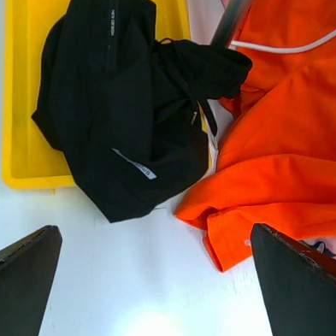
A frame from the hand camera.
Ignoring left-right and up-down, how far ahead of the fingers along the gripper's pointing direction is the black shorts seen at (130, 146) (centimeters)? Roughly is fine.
Around 17 cm forward.

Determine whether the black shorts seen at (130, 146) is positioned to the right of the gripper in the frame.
no

